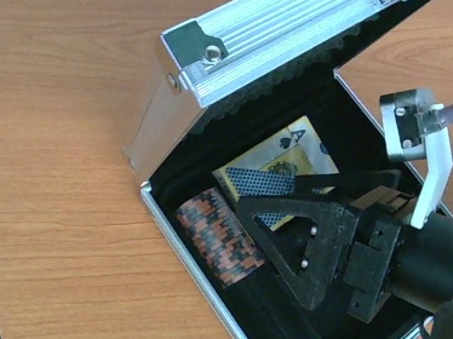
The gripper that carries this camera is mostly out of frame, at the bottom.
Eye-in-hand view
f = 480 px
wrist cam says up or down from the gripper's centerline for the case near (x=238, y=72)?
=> up
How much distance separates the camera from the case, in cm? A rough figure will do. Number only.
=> 17
